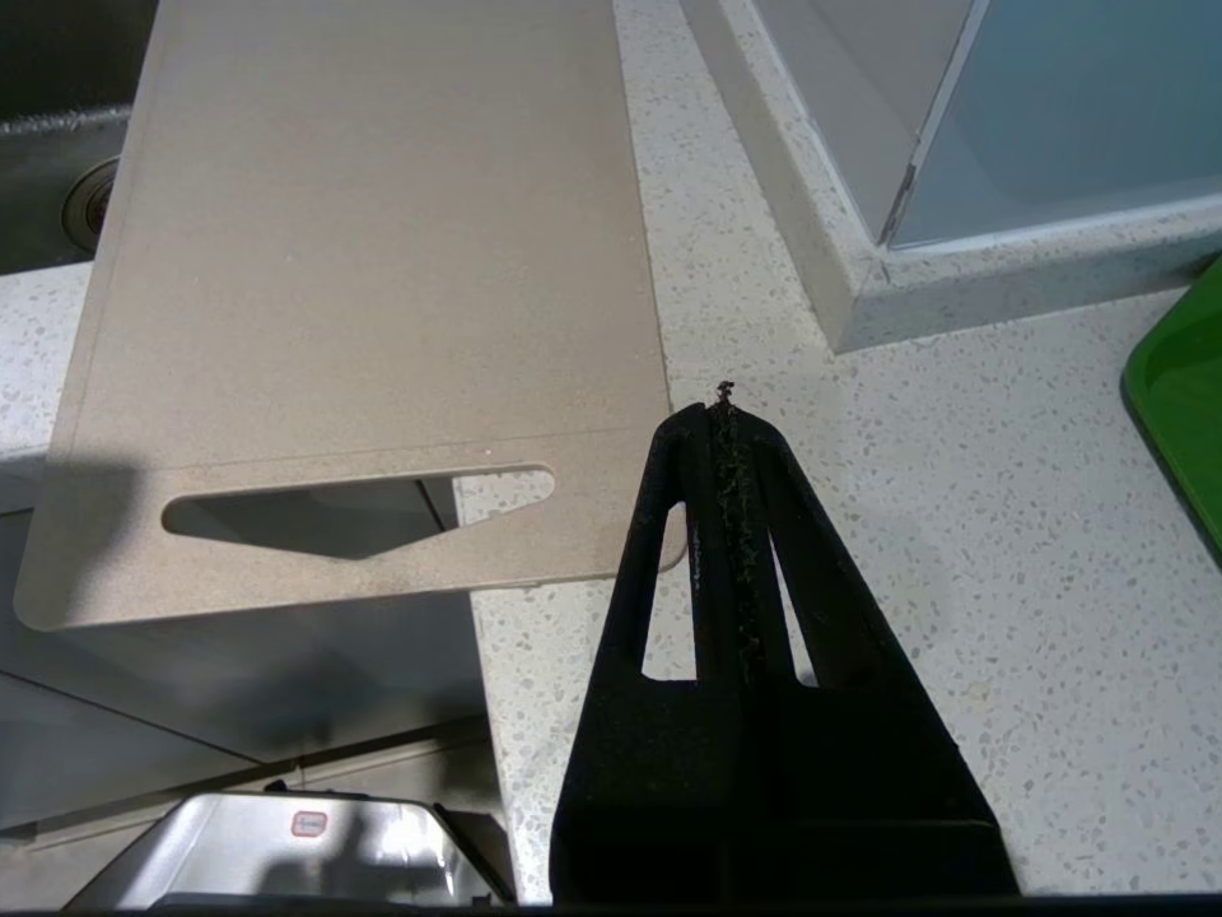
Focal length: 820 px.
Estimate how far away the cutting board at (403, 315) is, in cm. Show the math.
Real span ~ 25.0 cm
Endpoints: (82, 315), (656, 315)
Span in the image = 656 - 82 = 574 px
Depth = focal length * real span / span in the image = 820 * 25.0 / 574 = 35.7 cm
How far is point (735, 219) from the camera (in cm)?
38.8
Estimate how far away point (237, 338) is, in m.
0.35
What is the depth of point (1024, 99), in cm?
26.9
